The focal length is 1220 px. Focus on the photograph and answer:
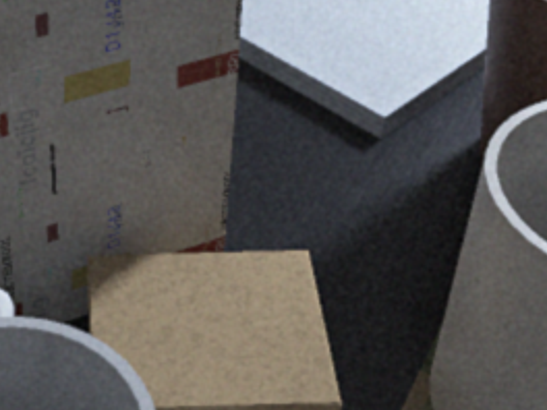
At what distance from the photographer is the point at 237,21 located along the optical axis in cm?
35.7

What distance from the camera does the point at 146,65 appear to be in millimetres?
349

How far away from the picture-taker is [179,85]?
1.185 feet

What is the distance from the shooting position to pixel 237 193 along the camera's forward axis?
45.8 cm

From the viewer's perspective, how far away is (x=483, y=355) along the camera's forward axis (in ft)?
1.153

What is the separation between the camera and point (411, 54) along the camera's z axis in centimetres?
52.8
